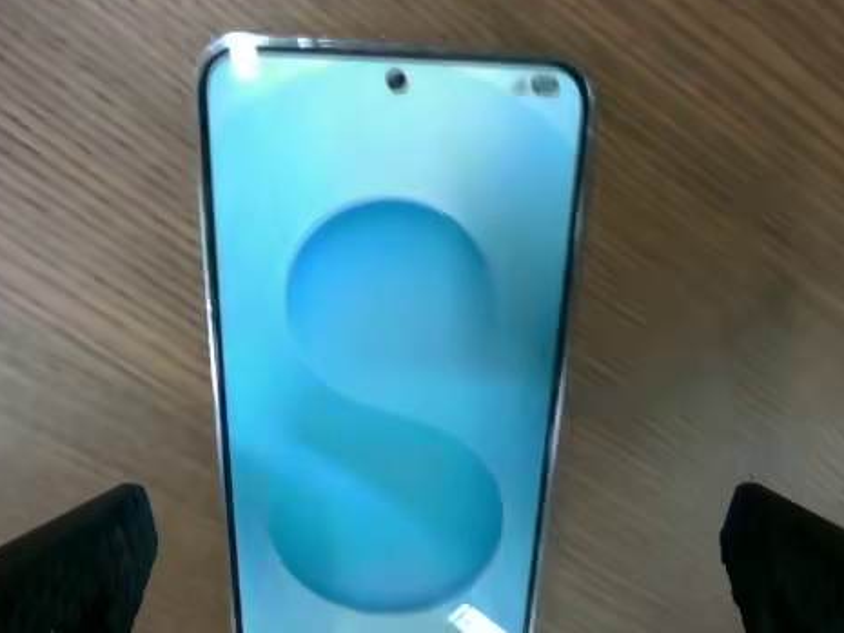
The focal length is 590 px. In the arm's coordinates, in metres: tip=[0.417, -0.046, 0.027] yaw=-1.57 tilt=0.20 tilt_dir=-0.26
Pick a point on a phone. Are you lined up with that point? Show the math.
Phone: pixel (391, 325)
Spot straight below the gripper: (432, 436)
Error right in the image ~ -0.008 m
Error up in the image ~ 0.024 m
Image right, in the arm's axes = (cos(yaw), sin(yaw)) = (cos(-1.57), sin(-1.57)) = (0.001, -1.000)
Image up, in the arm's axes = (-sin(yaw), cos(yaw)) = (1.000, 0.001)
Move = error right * image right + error up * image up = -0.008 * (0.001, -1.000) + 0.024 * (1.000, 0.001) = (0.024, 0.008) m
Target = tip + move = (0.417, -0.046) + (0.024, 0.008) = (0.441, -0.038) m
Length of the move = sqrt(0.024**2 + 0.008**2) = 0.025 m
Lined up (within 0.02 m)? 0.025 >= 0.02, so no
